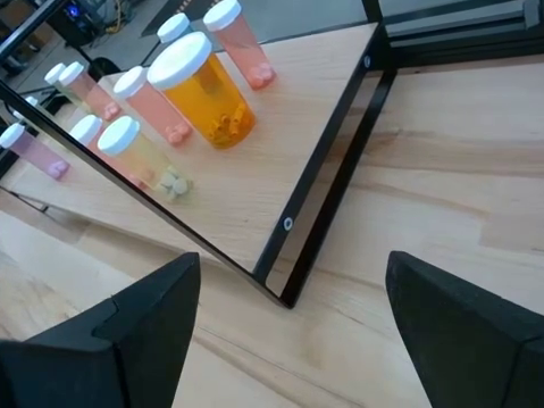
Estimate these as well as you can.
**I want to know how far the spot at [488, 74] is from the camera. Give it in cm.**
around 24.6 centimeters

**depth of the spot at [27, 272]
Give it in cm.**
around 35.0 centimeters

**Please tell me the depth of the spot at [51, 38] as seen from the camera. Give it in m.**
around 1.992 meters

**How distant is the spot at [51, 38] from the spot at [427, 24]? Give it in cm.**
around 231.1 centimeters

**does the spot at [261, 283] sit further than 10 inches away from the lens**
nope

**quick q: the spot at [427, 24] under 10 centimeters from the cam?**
nope

